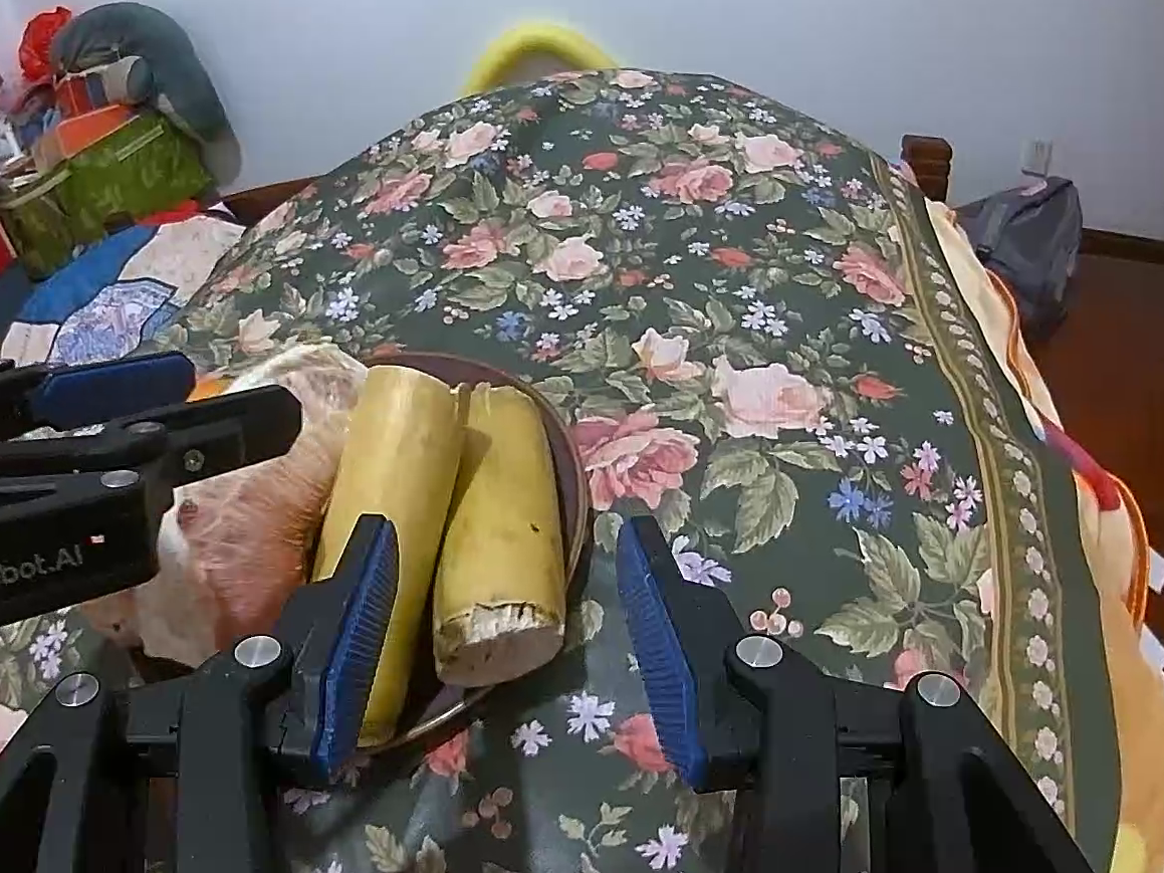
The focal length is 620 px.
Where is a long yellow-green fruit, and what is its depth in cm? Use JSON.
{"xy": [500, 572], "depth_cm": 15.5}
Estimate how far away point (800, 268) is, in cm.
33.2
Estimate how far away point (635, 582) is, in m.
0.104
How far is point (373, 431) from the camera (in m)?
0.173
